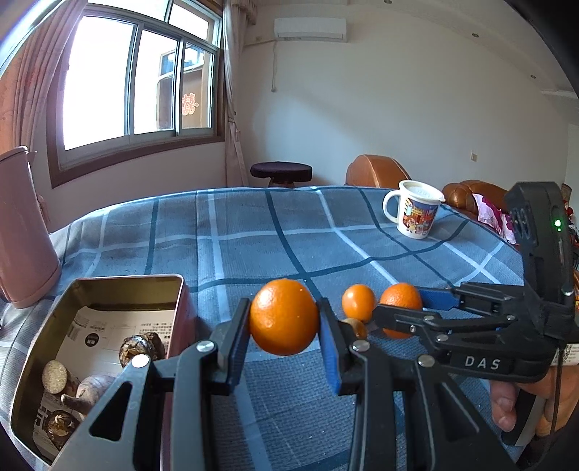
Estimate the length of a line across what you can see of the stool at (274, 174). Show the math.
True span ≈ 58.1 cm
Endpoints: (250, 173), (312, 176)
Span in pixels = sqrt((312 - 250)^2 + (176 - 173)^2) = 62 px
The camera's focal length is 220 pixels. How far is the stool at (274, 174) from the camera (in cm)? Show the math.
Distance = focal length * true span / span in pixels = 220 * 58.1 / 62 = 206.2 cm
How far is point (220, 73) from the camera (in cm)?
168.7
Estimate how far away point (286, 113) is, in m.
2.130
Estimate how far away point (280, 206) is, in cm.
39.1
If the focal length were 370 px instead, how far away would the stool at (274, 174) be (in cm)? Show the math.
Distance = focal length * true span / span in pixels = 370 * 58.1 / 62 = 346.7 cm
